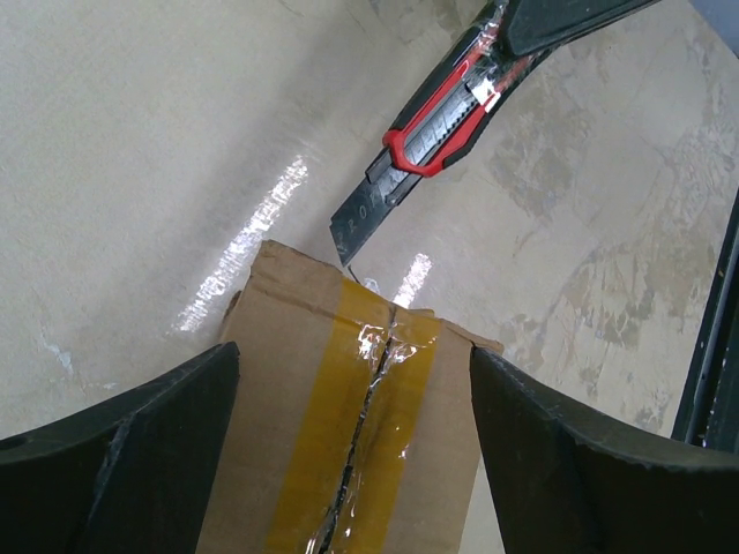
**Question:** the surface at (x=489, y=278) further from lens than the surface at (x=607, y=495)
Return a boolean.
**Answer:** True

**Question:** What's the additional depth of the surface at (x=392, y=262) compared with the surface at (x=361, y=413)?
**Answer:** ~17.1 centimetres.

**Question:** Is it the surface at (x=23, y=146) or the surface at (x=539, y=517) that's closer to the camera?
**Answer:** The surface at (x=539, y=517).

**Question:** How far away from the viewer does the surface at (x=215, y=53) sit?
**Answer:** ~30.5 centimetres.

